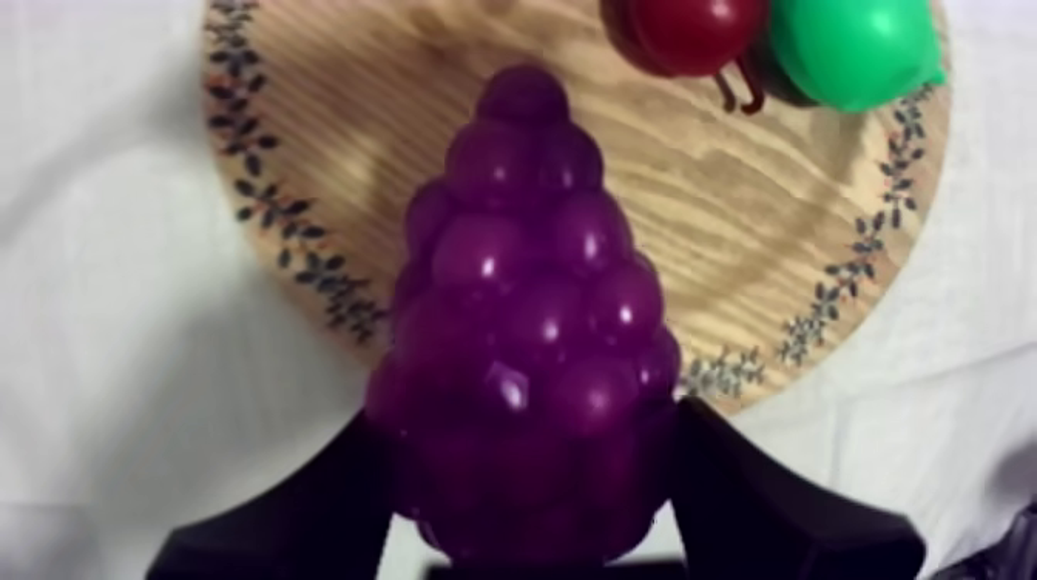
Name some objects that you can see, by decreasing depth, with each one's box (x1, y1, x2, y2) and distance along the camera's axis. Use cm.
- round wooden board: [204, 0, 951, 412]; 23.6 cm
- green plastic toy fruit: [770, 0, 944, 113]; 17.1 cm

